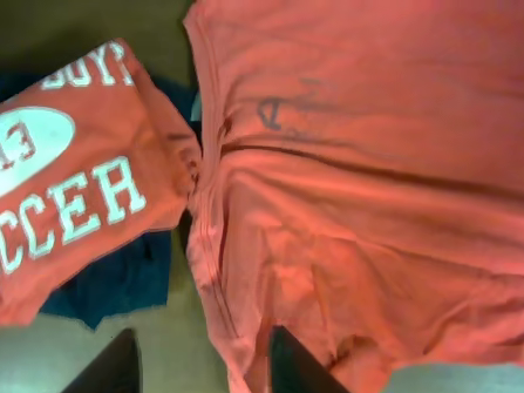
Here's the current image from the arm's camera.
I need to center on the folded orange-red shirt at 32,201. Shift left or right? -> left
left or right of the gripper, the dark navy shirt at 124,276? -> left
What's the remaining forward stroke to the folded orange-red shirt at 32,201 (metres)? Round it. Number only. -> 0.22
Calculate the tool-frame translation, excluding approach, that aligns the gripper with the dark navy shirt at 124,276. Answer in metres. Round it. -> 0.07 to the left / 0.13 down
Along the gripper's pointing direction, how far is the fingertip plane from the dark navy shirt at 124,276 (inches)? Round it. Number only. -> 8
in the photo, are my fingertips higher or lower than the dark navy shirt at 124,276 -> lower
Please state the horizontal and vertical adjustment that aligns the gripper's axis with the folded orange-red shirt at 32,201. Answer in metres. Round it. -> 0.15 to the left / 0.06 down
